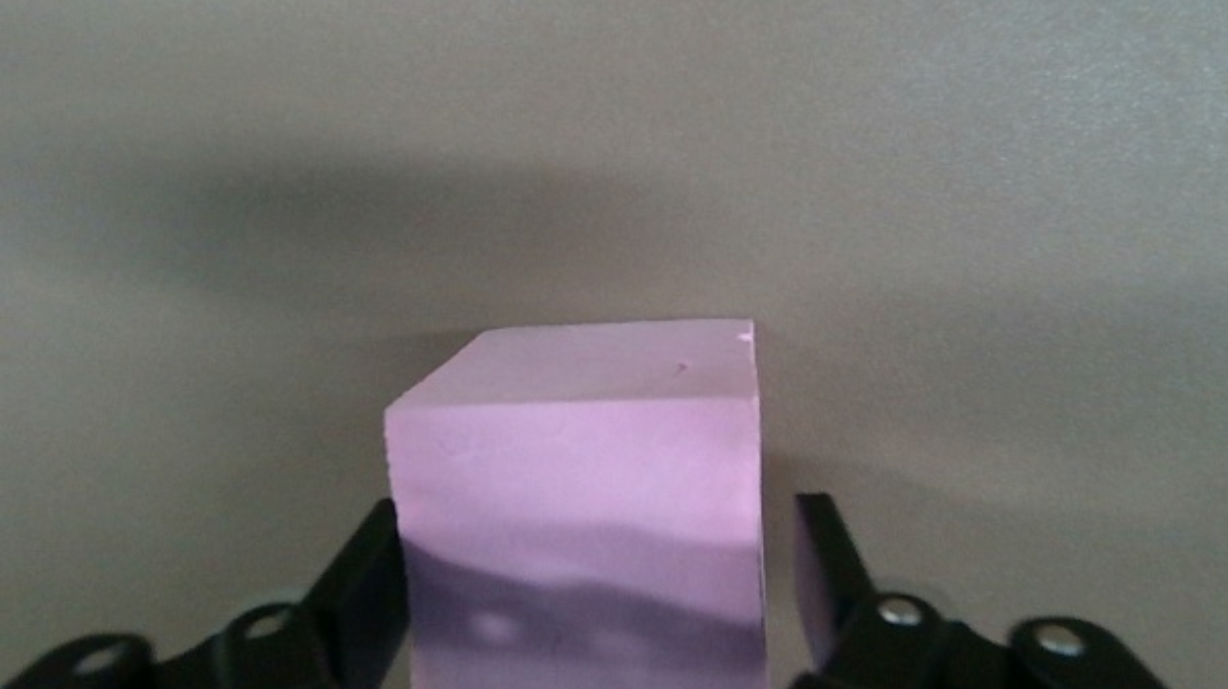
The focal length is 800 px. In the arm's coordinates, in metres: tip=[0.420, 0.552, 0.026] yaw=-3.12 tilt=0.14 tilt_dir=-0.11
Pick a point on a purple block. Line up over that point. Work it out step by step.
Purple block: at (584, 495)
Going straight down, the gripper lands at: (607, 518)
Error right in the image: about 0.002 m
Error up in the image: about 0.019 m
Image right, in the arm's axes = (cos(yaw), sin(yaw)) = (cos(-3.12), sin(-3.12)) = (-1.000, -0.022)
Image up, in the arm's axes = (-sin(yaw), cos(yaw)) = (0.022, -1.000)
Move = error right * image right + error up * image up = 0.002 * (-1.000, -0.022) + 0.019 * (0.022, -1.000) = (-0.002, -0.019) m
New position = tip + move = (0.420, 0.552) + (-0.002, -0.019) = (0.418, 0.533) m
Length of the move = sqrt((-0.002)^2 + (-0.019)^2) = 0.019 m
Lined up before the move (within 0.02 m)? 0.019 < 0.02, so yes
